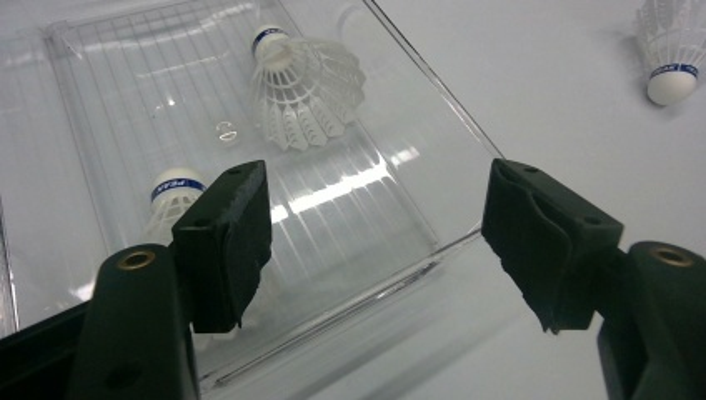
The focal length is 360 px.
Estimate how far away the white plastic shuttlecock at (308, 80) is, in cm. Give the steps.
True span ≈ 6.1 cm
Opposite edges: (308, 39), (308, 147)
Span in the image = 147 − 39 = 108 px
Depth = focal length × true span ÷ span in the image = 360 × 6.1 ÷ 108 = 20.3 cm
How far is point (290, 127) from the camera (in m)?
0.22
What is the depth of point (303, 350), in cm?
16.7
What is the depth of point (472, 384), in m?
0.17
